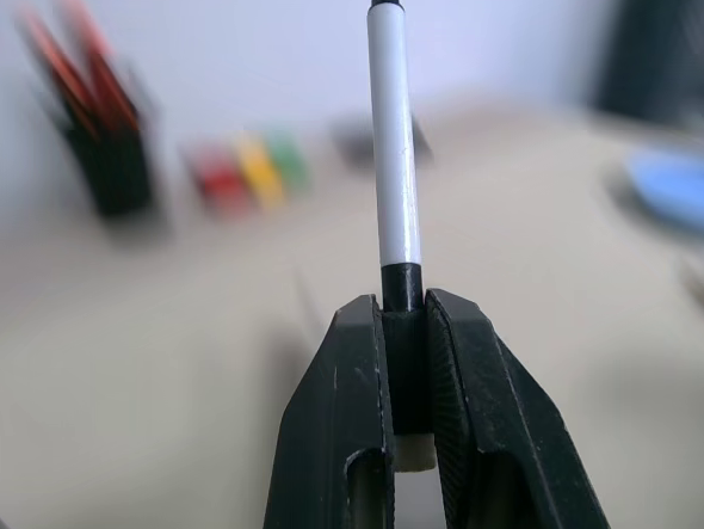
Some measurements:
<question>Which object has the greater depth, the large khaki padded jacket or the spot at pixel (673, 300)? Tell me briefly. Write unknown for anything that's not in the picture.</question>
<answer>unknown</answer>
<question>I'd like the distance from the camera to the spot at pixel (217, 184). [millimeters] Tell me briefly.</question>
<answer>That's 508 millimetres.</answer>
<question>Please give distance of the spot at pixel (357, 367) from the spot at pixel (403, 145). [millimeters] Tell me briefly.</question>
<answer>Looks like 58 millimetres.</answer>
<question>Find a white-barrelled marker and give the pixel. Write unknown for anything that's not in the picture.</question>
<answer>(394, 145)</answer>
